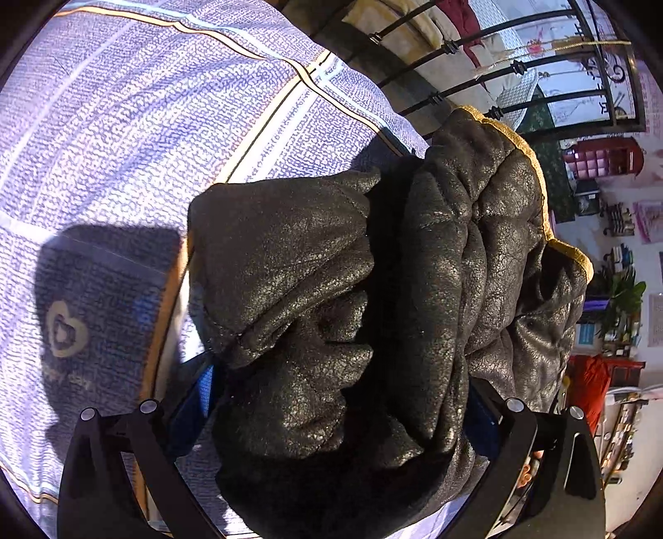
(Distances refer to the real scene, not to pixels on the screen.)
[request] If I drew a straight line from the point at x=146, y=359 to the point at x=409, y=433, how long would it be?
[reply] 4 inches
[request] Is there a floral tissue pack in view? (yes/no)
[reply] no
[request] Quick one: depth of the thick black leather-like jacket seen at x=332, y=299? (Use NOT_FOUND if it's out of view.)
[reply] 3 inches
